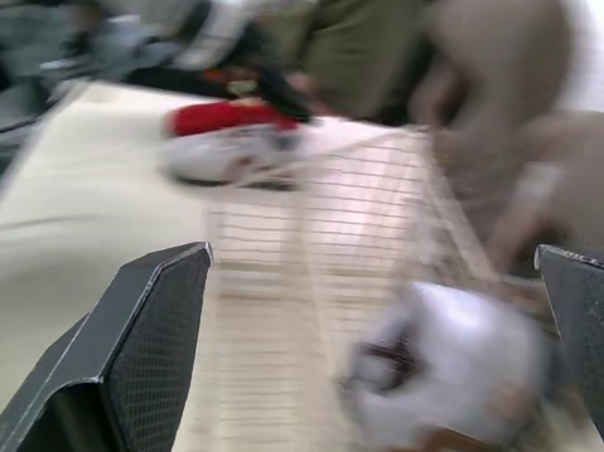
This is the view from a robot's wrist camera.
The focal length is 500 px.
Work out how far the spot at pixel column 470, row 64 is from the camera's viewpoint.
26.6 cm

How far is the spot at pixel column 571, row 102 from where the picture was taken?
25.8 cm

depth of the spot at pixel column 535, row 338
18.9 cm

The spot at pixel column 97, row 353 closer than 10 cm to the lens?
Yep

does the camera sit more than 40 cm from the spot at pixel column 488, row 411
Nope

